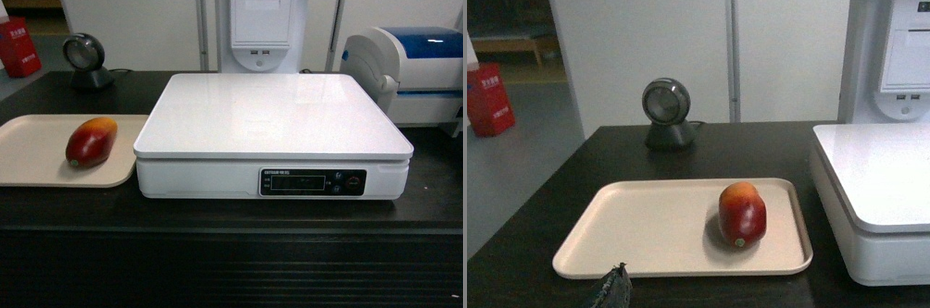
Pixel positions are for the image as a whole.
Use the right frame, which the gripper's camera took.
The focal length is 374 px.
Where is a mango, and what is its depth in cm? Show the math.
Pixel: (743, 214)
Endpoints: (718, 214), (766, 214)
Size in the image = 766 - 718 = 48 px
Real size ≈ 5.7 cm
Depth = focal length * real size / size in the image = 374 * 5.7 / 48 = 44.4 cm
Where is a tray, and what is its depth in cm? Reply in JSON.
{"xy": [644, 227], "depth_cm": 49.8}
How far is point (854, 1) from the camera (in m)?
0.599
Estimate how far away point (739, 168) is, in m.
0.658
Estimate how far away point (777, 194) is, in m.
0.565
